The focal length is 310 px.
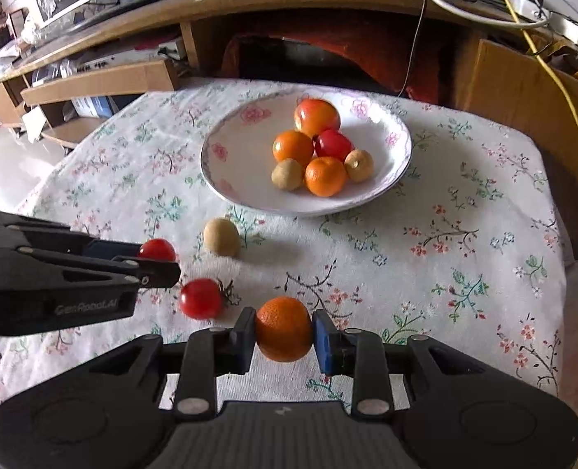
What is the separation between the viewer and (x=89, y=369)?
0.199 feet

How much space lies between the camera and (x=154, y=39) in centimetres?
42.7

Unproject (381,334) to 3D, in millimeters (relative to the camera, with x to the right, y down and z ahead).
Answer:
(57, 61, 175)

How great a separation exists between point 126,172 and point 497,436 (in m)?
0.36

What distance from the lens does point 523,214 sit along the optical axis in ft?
0.67

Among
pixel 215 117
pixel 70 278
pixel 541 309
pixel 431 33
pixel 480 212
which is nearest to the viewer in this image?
pixel 70 278

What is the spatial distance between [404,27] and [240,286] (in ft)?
1.63

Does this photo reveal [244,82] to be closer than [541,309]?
No

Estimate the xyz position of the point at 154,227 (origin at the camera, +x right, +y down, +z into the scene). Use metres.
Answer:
(-0.117, -0.007, 0.249)

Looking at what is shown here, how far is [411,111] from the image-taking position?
0.31 m

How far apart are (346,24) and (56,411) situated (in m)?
0.52

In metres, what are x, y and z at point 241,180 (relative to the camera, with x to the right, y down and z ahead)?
(-0.040, -0.046, 0.255)

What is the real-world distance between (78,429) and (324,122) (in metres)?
0.27

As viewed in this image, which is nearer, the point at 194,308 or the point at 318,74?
the point at 194,308

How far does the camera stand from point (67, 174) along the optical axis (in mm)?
308

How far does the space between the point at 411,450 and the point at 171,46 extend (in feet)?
1.77

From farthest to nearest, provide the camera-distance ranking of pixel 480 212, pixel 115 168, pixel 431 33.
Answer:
pixel 431 33
pixel 115 168
pixel 480 212

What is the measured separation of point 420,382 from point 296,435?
39 millimetres

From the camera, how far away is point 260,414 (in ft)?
0.17

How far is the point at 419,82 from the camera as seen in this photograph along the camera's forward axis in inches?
16.03

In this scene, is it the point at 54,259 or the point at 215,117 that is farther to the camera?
the point at 215,117

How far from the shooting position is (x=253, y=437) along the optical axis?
47 mm

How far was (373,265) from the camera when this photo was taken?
0.20 m
